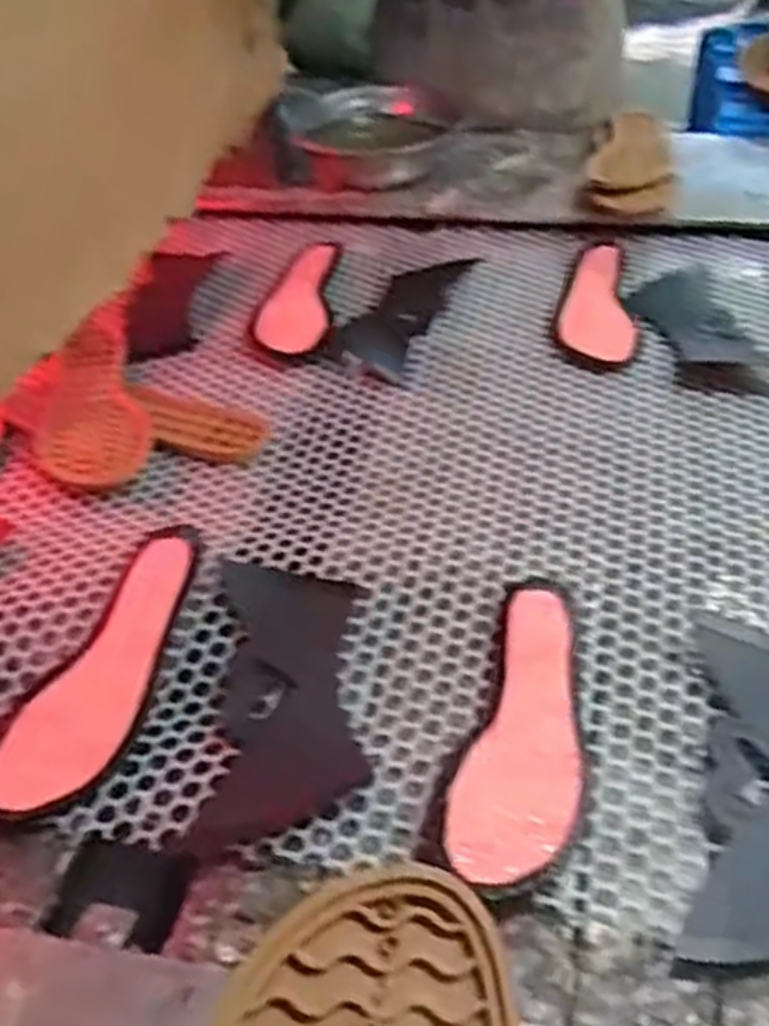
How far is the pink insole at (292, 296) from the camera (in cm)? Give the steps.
Endpoints: (341, 246), (264, 350)
Actual size ~ 12.6 cm
Size in pixels = sqrt((341 - 264)**2 + (350 - 246)**2) = 129 px
Focal length ~ 1030 px
Depth = focal length * actual size / size in pixels = 1030 * 12.6 / 129 = 100.6 cm
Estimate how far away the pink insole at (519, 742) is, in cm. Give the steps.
Endpoints: (561, 594), (467, 883)
Actual size ~ 17.4 cm
Size in pixels = sqrt((561 - 467)**2 + (883 - 594)**2) = 304 px
Depth = focal length * actual size / size in pixels = 1030 * 17.4 / 304 = 59.0 cm
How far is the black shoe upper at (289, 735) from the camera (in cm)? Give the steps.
Endpoints: (256, 564), (207, 860)
Actual size ~ 18.2 cm
Size in pixels = sqrt((256 - 207)**2 + (860 - 564)**2) = 300 px
Depth = focal length * actual size / size in pixels = 1030 * 18.2 / 300 = 62.5 cm
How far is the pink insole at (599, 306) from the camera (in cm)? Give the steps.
Endpoints: (597, 243), (597, 365)
Actual size ~ 11.5 cm
Size in pixels = 365 - 243 = 122 px
Depth = focal length * actual size / size in pixels = 1030 * 11.5 / 122 = 97.1 cm
